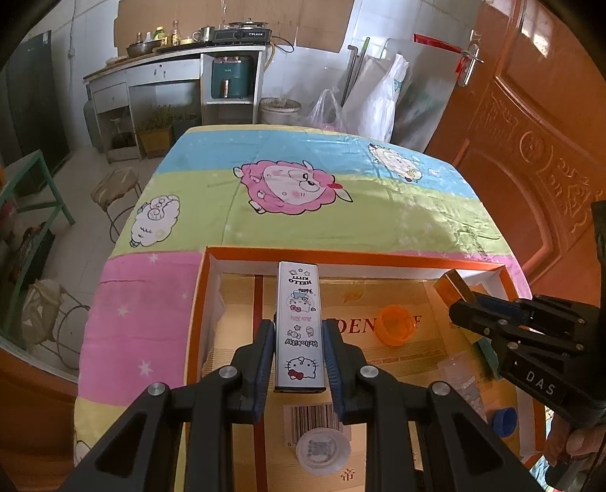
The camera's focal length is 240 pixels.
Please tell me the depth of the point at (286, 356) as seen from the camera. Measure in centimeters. 10
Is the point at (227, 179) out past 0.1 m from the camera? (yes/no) yes
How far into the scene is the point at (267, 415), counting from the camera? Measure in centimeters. 11
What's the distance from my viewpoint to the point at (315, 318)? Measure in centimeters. 12
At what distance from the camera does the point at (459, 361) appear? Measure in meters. 0.13
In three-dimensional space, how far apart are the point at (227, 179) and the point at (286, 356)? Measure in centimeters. 22
